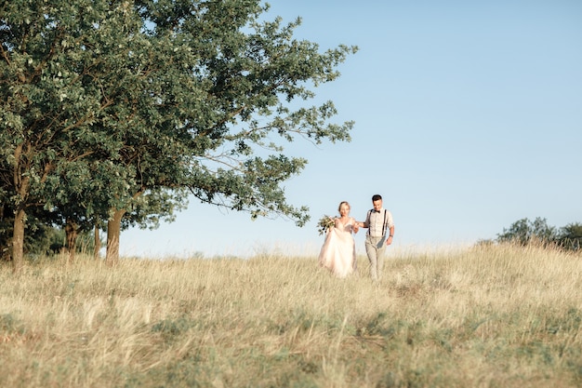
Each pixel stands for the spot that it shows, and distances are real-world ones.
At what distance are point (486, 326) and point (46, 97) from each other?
479 inches

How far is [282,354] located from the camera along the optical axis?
859 centimetres

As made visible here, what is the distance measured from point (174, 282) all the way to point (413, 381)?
8.50m

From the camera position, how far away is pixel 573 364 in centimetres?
908

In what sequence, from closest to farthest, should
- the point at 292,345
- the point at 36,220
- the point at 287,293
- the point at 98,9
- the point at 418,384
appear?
the point at 418,384
the point at 292,345
the point at 287,293
the point at 98,9
the point at 36,220

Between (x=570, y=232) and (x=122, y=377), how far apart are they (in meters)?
44.1

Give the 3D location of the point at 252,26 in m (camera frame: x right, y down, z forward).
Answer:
(-1.36, -5.92, 23.69)

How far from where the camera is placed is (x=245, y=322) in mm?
10234

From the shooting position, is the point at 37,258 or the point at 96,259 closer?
the point at 96,259

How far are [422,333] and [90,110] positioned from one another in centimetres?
1162

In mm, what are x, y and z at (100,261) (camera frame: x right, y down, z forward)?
(-5167, 1845, 18203)

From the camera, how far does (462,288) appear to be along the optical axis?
16906 millimetres

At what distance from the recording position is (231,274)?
17.3 m

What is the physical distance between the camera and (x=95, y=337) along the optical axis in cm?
922

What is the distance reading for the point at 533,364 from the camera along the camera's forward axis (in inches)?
343

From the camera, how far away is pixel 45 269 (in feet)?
60.0

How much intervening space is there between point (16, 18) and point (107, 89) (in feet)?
9.63

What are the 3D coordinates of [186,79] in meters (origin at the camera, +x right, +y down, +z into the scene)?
(-3.07, -3.36, 19.66)

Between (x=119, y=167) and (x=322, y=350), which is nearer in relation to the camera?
(x=322, y=350)

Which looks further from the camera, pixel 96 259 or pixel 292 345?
pixel 96 259

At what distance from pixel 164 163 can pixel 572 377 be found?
15.6 metres

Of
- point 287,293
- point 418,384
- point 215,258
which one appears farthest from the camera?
point 215,258

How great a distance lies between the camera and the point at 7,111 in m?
17.3
